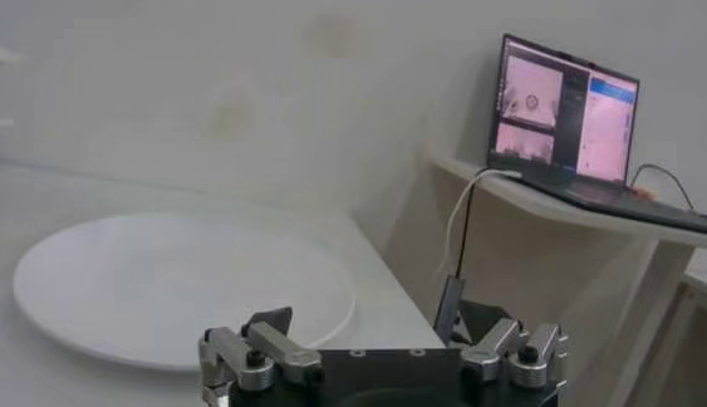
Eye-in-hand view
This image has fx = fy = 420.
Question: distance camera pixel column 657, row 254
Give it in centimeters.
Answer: approx. 83.4 cm

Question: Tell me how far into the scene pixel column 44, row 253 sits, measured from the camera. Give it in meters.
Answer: approx. 0.385 m

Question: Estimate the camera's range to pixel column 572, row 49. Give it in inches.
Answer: approx. 34.7 in

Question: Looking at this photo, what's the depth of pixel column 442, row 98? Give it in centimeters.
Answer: approx. 83.6 cm

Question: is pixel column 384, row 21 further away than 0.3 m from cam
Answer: yep

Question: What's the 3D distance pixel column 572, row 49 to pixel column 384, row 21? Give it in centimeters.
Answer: approx. 42.5 cm

